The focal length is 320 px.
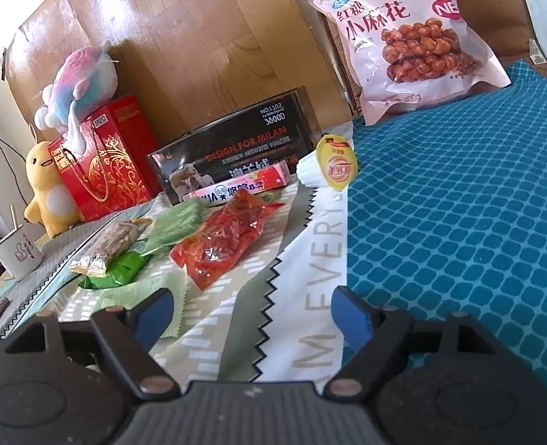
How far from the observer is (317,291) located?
0.170 meters

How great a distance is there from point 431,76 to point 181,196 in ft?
1.143

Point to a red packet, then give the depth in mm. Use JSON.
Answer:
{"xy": [223, 243], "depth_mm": 241}

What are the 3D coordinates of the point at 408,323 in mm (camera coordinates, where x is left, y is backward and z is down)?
(-40, -85, 29)

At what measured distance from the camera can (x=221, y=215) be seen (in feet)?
0.882

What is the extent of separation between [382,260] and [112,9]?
25.23 inches

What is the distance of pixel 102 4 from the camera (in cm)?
45.8

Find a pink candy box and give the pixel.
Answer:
(240, 183)

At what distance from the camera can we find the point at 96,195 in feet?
1.853

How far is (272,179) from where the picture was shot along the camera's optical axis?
1.044 feet

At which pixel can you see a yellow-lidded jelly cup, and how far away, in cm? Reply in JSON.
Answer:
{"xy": [334, 163], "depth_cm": 25.8}

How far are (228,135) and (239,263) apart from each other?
17.3 cm

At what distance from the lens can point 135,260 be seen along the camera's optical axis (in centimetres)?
28.4

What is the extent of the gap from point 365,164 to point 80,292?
317 millimetres

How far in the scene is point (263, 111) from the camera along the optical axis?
0.324 m

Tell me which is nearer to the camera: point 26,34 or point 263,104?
point 263,104

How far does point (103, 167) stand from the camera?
0.531 metres

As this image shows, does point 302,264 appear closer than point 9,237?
Yes

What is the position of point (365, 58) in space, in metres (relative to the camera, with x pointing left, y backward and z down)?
(-0.123, -0.365, -0.210)
